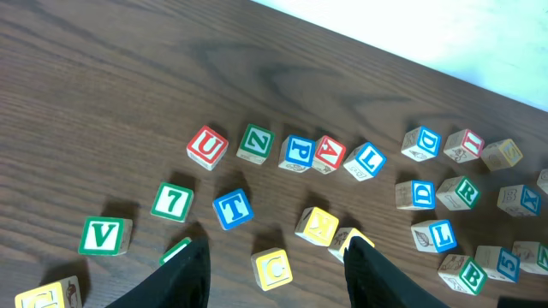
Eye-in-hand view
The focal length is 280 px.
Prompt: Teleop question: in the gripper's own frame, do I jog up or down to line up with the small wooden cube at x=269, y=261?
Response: Down.

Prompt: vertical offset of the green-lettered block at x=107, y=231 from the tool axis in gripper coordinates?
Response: 3.5 in down.

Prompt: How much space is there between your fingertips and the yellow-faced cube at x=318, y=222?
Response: ~7.5 in.

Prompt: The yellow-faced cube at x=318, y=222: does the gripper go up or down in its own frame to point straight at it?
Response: Down.

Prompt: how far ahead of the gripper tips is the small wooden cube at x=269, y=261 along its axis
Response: ~4.6 in.

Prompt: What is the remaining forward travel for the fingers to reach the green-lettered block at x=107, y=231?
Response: ~4.3 in.

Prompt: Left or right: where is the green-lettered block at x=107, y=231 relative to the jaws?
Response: Left.

